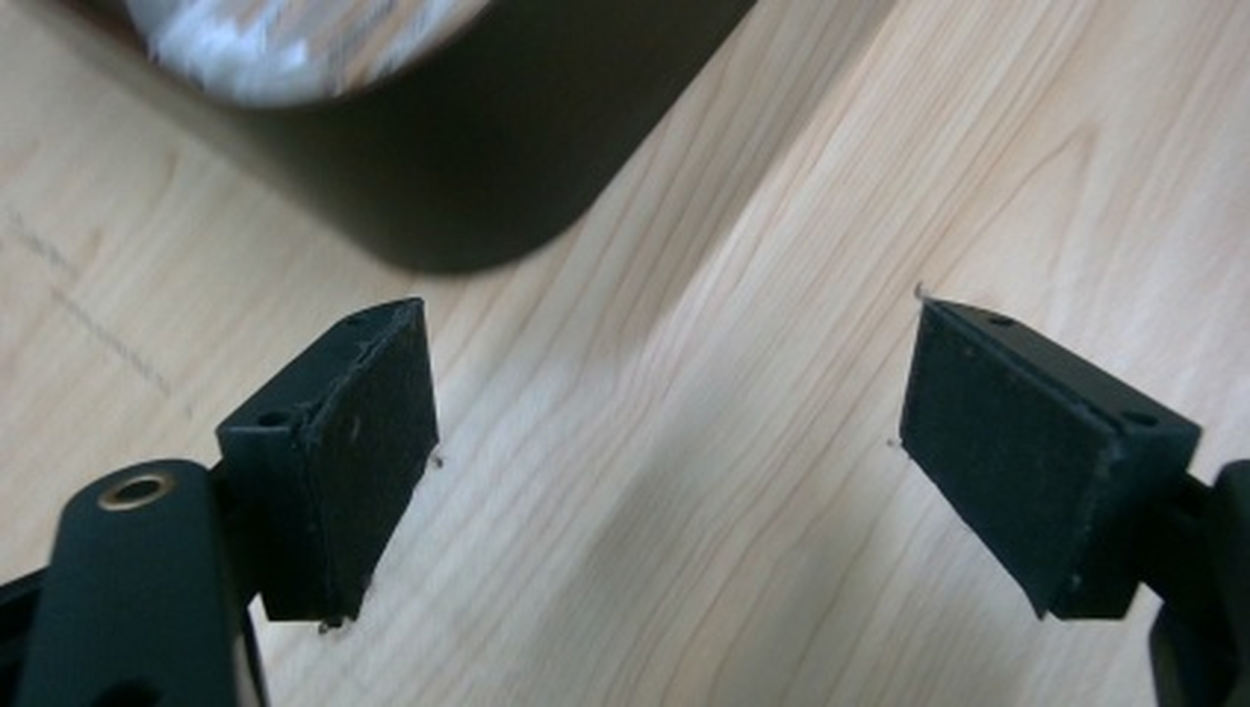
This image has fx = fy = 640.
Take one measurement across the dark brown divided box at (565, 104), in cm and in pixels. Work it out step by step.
Real size: about 11.0 cm
Edges: (317, 205), (721, 41)
Size in the image = sqrt((721 - 317)^2 + (205 - 41)^2) = 436 px
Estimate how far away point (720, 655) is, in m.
0.12
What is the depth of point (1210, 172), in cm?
13.6
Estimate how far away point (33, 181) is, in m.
0.21
